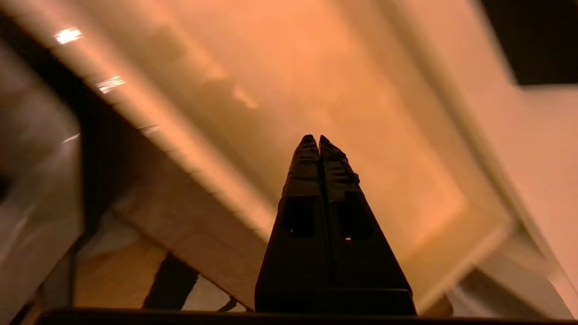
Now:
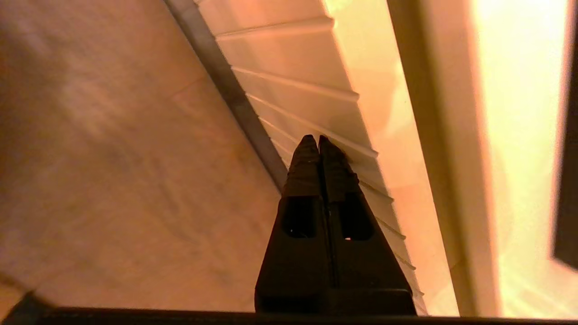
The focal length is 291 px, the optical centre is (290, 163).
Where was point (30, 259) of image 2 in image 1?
[166, 226]
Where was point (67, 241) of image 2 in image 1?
[188, 211]
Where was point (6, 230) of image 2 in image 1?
[151, 205]
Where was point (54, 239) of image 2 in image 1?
[179, 210]
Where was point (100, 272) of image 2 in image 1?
[211, 236]
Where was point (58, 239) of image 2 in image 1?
[182, 210]
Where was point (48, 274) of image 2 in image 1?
[178, 237]
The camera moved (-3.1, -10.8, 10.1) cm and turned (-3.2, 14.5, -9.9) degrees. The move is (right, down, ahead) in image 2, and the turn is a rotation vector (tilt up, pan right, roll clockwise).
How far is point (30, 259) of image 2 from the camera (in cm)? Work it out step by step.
Match in image 1: (166, 226)
Lens distortion: small
Corrected for the turn = (166, 226) rotated by (3.2, -14.5, 9.9) degrees = (58, 185)
Shift in y = 185 - 259 = -74 px
Pixels from centre = 185 - 163 = 22 px
Depth = (focal length * move down - pixels from centre * move ahead) / shift = (291 * (-10.8) - 22 * 10.1) / (-74) = (-3142.8 - 222.2) / (-74) = -3365 / (-74) = 45.5 cm
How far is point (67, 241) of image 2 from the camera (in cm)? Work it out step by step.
Match in image 1: (188, 211)
Lens distortion: small
Corrected for the turn = (188, 211) rotated by (3.2, -14.5, 9.9) degrees = (90, 172)
Shift in y = 172 - 241 = -69 px
Pixels from centre = 172 - 163 = 9 px
Depth = (focal length * move down - pixels from centre * move ahead) / shift = (291 * (-10.8) - 9 * 10.1) / (-69) = (-3142.8 - 90.9) / (-69) = -3233.7 / (-69) = 46.9 cm
